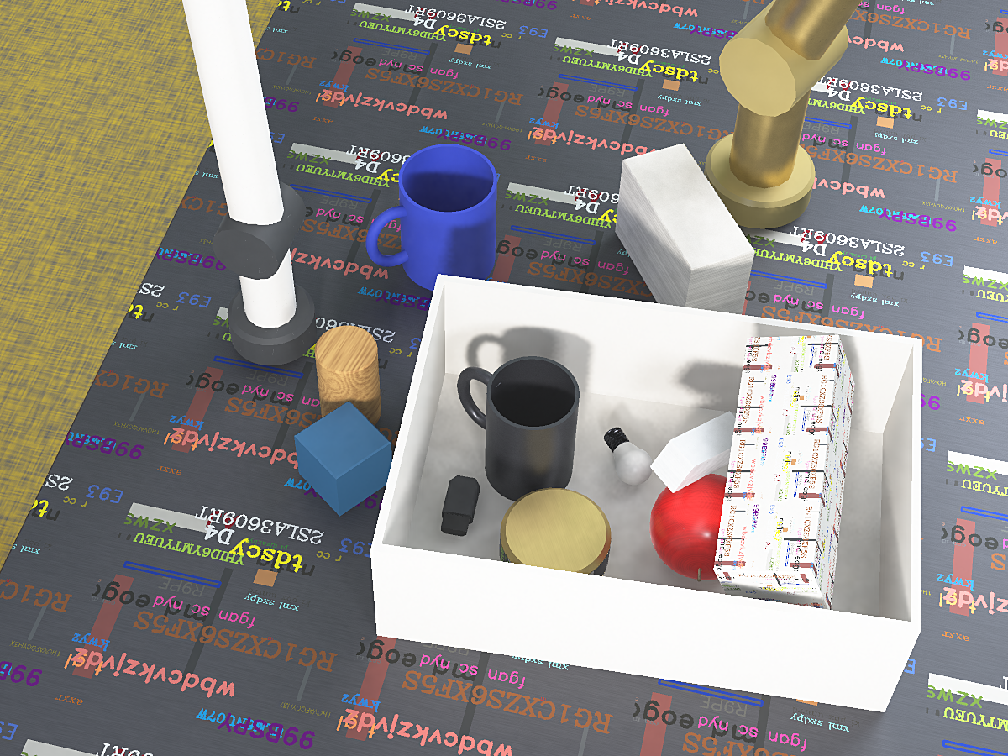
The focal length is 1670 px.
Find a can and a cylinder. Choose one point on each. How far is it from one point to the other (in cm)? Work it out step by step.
Can: pixel (556, 532), depth ≈ 127.5 cm
Cylinder: pixel (349, 371), depth ≈ 130.8 cm
Gap across the image ≈ 20.3 cm
Depth gap = 130.8 - 127.5 = 3.3 cm
Straight-line distance = sqrt(gap across the image^2 + depth gap^2) = sqrt(20.3^2 + 3.3^2) = 20.6 cm
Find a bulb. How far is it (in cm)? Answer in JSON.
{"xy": [628, 458], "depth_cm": 132.7}
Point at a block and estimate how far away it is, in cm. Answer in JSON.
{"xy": [681, 233], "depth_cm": 139.4}
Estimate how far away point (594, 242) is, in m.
1.511
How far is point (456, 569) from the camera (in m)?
1.168
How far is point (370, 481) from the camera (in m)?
1.322
